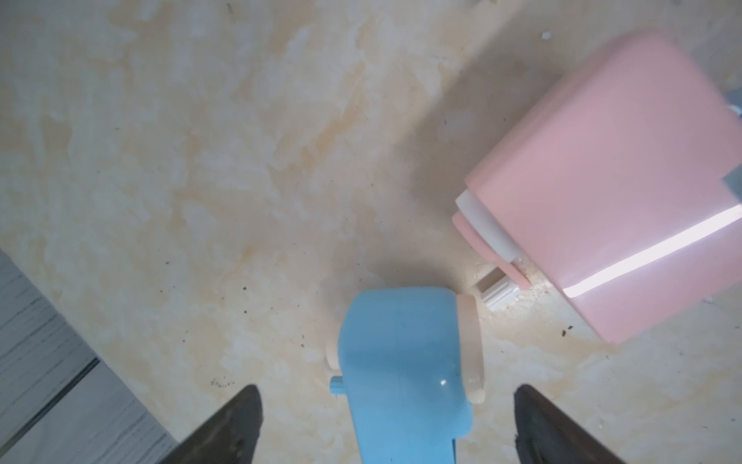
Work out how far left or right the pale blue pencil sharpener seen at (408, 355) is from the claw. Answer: 12 mm to the right.
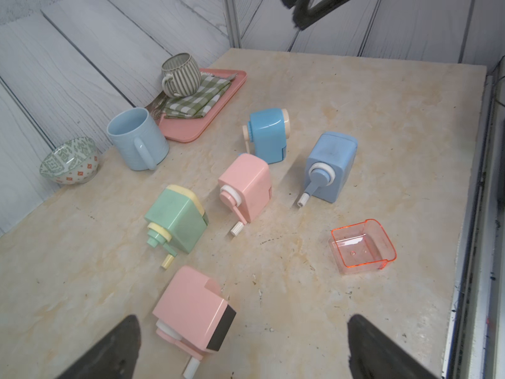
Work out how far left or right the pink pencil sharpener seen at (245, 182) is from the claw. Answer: 11 mm to the right.
